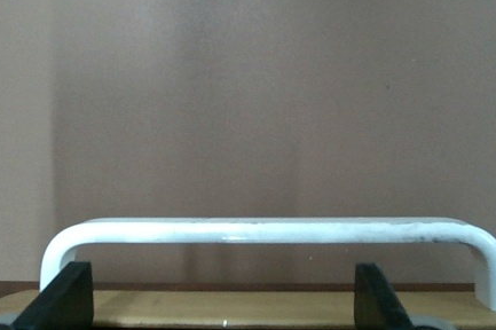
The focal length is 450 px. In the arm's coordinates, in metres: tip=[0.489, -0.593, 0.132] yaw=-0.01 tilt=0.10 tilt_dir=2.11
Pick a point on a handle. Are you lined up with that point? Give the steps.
Handle: at (272, 230)
Going straight down, the gripper lands at: (225, 284)
Offset right in the picture ~ 0.019 m
Offset up in the picture ~ 0.021 m
Picture right, in the arm's axes = (cos(yaw), sin(yaw)) = (cos(-0.01), sin(-0.01)) = (1.000, -0.010)
Picture up, in the arm's axes = (-sin(yaw), cos(yaw)) = (0.010, 1.000)
Move = offset right * picture right + offset up * picture up = 0.019 * (1.000, -0.010) + 0.021 * (0.010, 1.000) = (0.019, 0.021) m
Goal = tip + move = (0.489, -0.593) + (0.019, 0.021) = (0.508, -0.572) m
Distance to move = sqrt(0.019**2 + 0.021**2) = 0.028 m
Lined up (within 0.02 m)? 0.028 >= 0.02, so no
